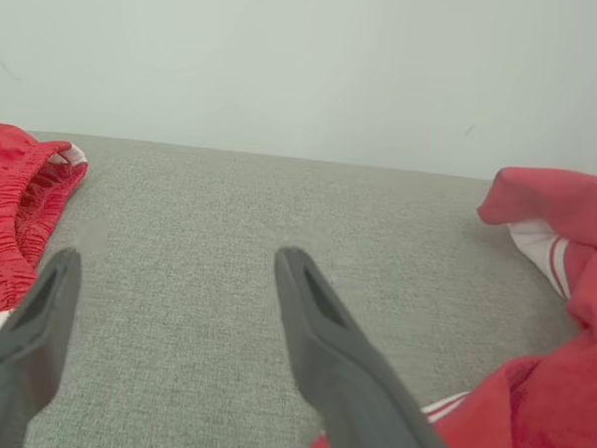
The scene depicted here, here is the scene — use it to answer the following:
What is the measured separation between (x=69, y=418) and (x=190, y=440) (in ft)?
0.175

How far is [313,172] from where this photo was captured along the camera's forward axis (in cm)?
43.3

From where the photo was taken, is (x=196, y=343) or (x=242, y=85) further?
(x=242, y=85)

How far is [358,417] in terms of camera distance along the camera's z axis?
0.072m

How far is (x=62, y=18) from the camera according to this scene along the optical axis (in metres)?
0.546

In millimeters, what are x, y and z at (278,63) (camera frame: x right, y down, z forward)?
(-25, -193, 601)

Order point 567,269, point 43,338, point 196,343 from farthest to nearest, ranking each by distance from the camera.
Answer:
point 567,269
point 196,343
point 43,338

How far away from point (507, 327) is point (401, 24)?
41.5 cm

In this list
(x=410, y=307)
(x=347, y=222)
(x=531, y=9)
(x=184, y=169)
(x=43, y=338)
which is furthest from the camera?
(x=531, y=9)

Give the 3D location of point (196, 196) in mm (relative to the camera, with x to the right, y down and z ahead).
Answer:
(-75, -22, 359)

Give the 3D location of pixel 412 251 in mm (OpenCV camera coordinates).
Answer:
(70, 18, 337)

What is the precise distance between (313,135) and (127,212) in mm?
366

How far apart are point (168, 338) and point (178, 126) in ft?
1.457

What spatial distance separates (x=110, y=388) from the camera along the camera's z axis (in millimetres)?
201

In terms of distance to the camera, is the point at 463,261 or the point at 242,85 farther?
the point at 242,85

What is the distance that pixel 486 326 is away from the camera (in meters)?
0.284

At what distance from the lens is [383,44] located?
604 millimetres

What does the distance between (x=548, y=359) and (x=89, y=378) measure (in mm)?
206

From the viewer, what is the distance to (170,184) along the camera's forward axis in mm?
373

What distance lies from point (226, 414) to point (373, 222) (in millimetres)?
199

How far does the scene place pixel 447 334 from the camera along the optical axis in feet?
0.891

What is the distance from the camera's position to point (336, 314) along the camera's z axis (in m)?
0.091
